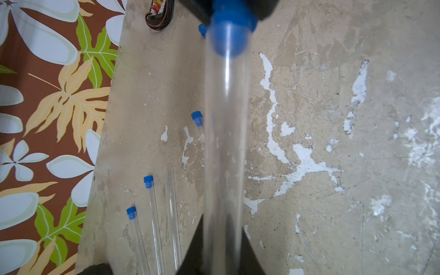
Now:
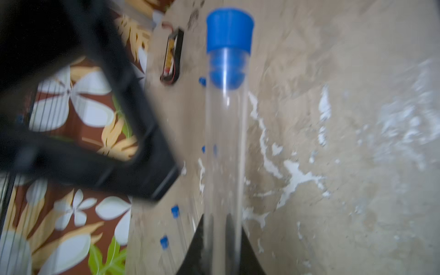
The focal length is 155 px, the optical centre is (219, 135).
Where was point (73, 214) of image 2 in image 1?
[13, 168]
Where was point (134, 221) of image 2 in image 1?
[97, 184]
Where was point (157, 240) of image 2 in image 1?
[124, 208]
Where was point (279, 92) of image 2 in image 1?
[303, 61]
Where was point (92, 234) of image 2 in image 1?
[41, 194]
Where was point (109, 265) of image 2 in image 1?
[63, 227]
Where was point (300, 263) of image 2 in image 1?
[291, 256]
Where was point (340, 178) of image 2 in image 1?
[361, 174]
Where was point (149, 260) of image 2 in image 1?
[112, 228]
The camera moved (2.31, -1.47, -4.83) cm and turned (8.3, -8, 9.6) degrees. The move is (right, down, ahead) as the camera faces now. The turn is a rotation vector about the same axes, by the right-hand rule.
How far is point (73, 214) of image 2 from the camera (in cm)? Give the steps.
In image 1: (13, 168)
Lens distortion: small, but non-square pixels can throw off triangulation
Estimated depth: about 46.1 cm
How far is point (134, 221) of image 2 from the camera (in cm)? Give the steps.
In image 1: (97, 184)
Lens distortion: small, but non-square pixels can throw off triangulation
Estimated depth: about 51.7 cm
